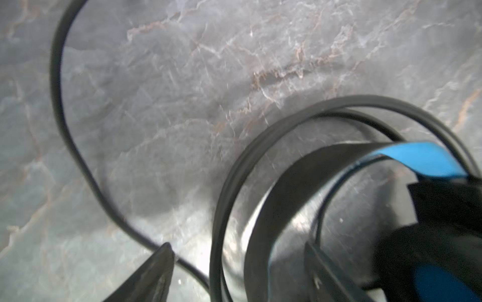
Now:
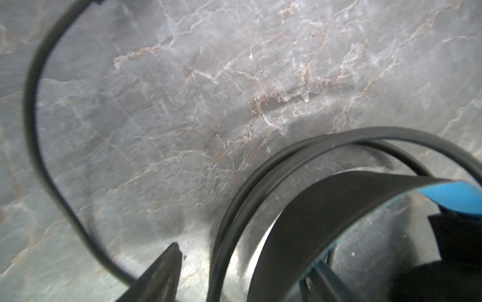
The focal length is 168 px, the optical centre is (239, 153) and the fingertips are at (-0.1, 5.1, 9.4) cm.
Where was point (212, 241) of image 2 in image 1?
[214, 204]
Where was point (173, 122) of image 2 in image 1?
[180, 92]
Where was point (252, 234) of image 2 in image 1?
[251, 199]
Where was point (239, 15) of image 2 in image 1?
out of view
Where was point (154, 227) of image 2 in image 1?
[162, 189]
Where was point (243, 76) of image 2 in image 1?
[244, 52]
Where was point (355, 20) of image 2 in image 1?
[345, 4]
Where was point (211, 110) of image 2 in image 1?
[215, 82]
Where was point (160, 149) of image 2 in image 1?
[168, 117]
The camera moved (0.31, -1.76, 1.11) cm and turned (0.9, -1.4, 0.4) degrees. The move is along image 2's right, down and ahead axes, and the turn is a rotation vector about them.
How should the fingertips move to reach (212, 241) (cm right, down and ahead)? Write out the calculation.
Match in image 1: (214, 204)
Lens distortion: small
Without the rotation = (214, 204) rotated by (-0.9, 1.4, -0.4) degrees = (218, 207)
Shift in y = 207 - 241 = -34 px
Pixels from centre = 207 - 153 = 54 px
Depth = (focal length · move down - pixels from centre · move ahead) / shift = (168 · (-1.76) - 54 · 1.11) / (-34) = (-295.68 - 59.94) / (-34) = -355.62 / (-34) = 10.5 cm
Right of the camera ≈ -1.7 cm
Down from the camera ≈ 5.1 cm
Offset = (right, down, depth) - fingertips = (-1.7, 5.1, 10.5) - (-0.1, 5.1, 9.4) = (-1.6, 0.0, 1.1) cm
Between the fingers? maybe
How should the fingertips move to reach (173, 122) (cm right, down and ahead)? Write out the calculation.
Match in image 1: (180, 92)
Lens distortion: small, but non-square pixels can throw off triangulation
Estimated depth ≈ 9.8 cm
Right of the camera = (x - centre x) · depth / focal length = (173 - 239) · 9.8 / 168 = -3.9 cm
Down from the camera = (y - centre y) · depth / focal length = (122 - 153) · 9.8 / 168 = -1.8 cm
Offset = (right, down, depth) - fingertips = (-3.9, -1.8, 9.8) - (-0.1, 5.1, 9.4) = (-3.8, -6.9, 0.4) cm
Between the fingers? no
